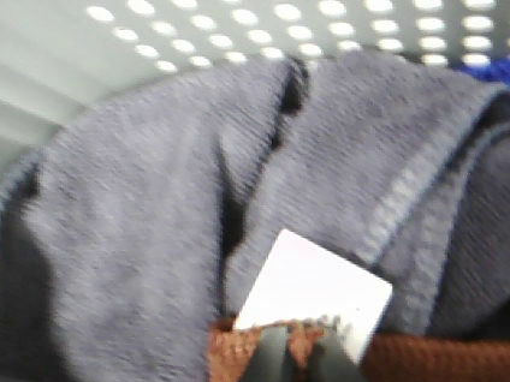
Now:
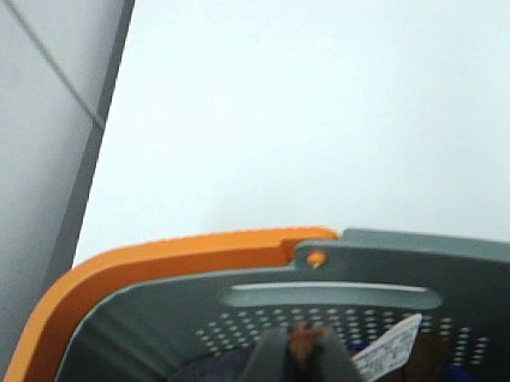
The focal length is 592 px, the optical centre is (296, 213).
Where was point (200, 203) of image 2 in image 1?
out of view
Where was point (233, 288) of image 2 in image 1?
out of view
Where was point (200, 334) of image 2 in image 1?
[108, 21]
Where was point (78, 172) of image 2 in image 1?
out of view
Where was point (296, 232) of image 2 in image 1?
out of view
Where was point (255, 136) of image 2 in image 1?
out of view
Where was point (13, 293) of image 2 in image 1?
out of view
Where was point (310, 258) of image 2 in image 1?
out of view
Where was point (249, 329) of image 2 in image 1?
[230, 6]
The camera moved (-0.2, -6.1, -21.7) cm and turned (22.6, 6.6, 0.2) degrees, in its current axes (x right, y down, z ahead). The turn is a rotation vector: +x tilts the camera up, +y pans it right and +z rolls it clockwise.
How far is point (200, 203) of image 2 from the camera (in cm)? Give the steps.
Match in image 1: out of view, so can't triangulate
Depth by eye ~ 50.1 cm
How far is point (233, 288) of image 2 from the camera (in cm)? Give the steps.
Match in image 1: out of view, so can't triangulate
Depth by eye ~ 32.6 cm
